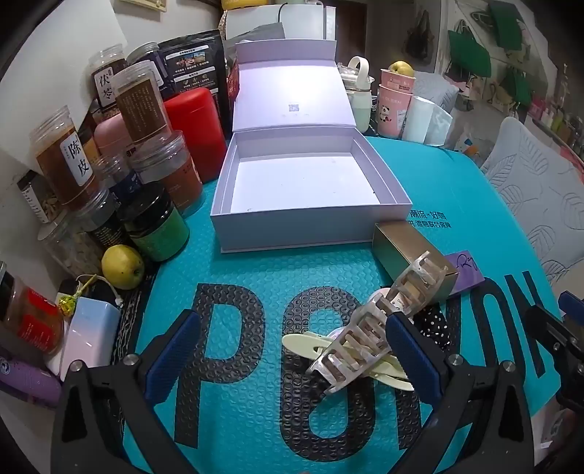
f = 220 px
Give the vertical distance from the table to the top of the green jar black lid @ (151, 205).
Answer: 78 mm.
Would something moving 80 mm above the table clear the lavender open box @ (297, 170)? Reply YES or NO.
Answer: NO.
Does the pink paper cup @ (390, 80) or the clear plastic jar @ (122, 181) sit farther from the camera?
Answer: The pink paper cup.
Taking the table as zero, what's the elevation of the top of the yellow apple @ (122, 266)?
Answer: 48 mm.
